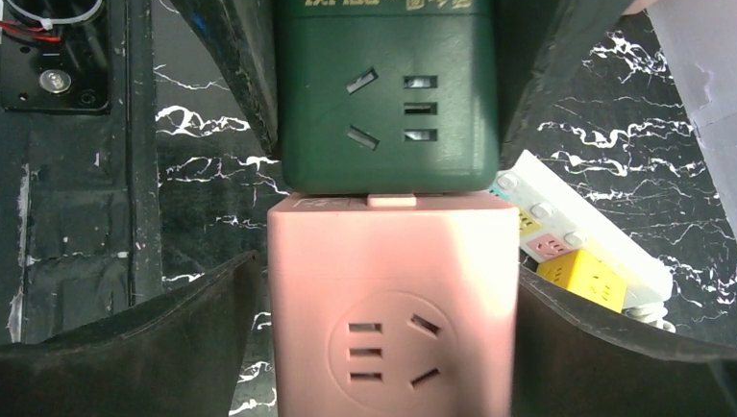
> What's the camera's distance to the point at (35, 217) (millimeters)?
That's 296 millimeters.
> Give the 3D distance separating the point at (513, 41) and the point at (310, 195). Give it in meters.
Somewhere around 0.062 meters.
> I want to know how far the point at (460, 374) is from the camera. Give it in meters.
It's roughly 0.096 meters from the lens.
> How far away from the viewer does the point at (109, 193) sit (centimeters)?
Close to 31.8 centimeters.
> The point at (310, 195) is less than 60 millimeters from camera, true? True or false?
false
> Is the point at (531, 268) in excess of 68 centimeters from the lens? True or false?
false
